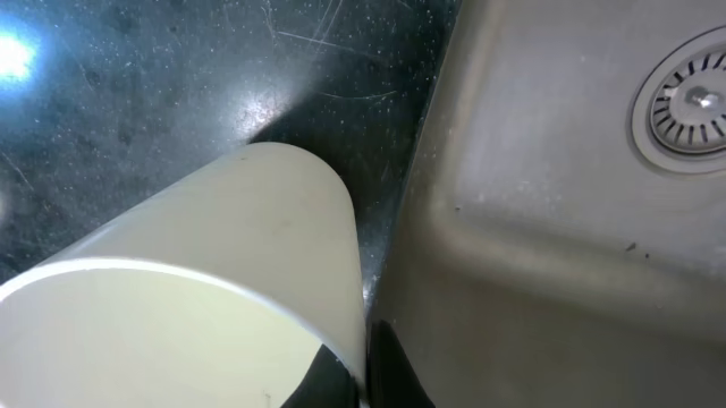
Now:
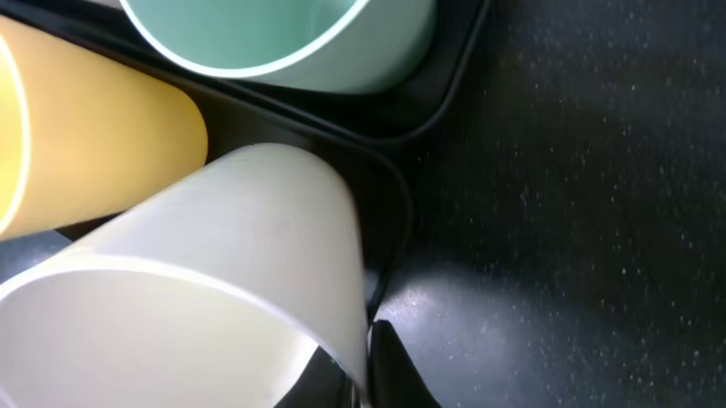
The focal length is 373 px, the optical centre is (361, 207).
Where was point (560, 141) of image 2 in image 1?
out of view
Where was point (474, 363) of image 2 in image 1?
out of view
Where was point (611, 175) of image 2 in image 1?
out of view
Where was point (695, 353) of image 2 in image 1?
out of view
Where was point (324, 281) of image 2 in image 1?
moved
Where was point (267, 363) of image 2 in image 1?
moved
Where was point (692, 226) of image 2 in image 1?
out of view
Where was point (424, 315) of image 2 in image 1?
out of view
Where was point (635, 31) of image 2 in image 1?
out of view
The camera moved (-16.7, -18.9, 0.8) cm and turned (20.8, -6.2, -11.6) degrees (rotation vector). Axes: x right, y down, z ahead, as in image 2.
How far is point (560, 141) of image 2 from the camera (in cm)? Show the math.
Match in image 1: out of view, so can't triangulate
Estimated depth ≈ 13.4 cm
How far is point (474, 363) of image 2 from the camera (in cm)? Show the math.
Match in image 1: out of view, so can't triangulate
Estimated depth ≈ 15.3 cm
